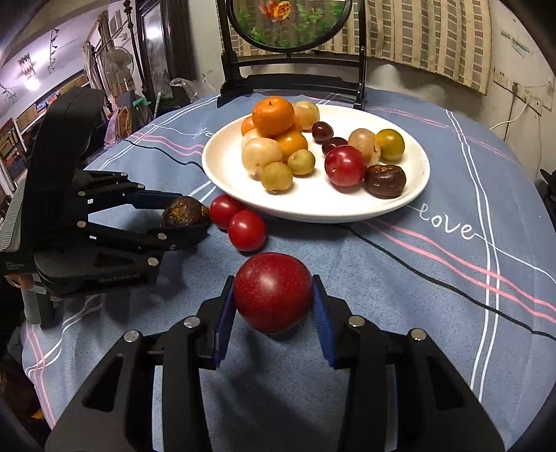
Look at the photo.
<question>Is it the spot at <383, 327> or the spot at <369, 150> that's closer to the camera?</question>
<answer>spot at <383, 327></answer>
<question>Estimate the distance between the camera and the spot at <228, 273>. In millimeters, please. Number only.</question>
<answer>157</answer>
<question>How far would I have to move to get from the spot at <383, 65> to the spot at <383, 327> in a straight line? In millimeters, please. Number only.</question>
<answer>1087</answer>
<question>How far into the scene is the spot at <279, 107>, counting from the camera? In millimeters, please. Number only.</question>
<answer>188</answer>
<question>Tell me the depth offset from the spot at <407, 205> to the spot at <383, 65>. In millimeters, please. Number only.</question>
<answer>507</answer>
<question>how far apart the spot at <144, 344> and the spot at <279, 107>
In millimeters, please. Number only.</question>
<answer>213</answer>
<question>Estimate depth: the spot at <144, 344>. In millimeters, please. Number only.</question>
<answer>62</answer>
